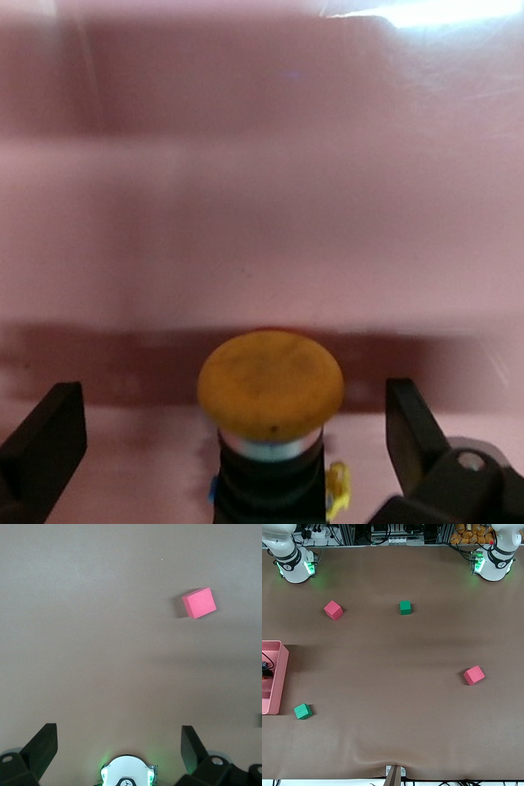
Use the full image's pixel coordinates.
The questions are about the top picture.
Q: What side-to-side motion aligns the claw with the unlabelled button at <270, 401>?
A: Estimate: 11 mm to the right.
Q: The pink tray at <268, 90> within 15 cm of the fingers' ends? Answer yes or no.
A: Yes.
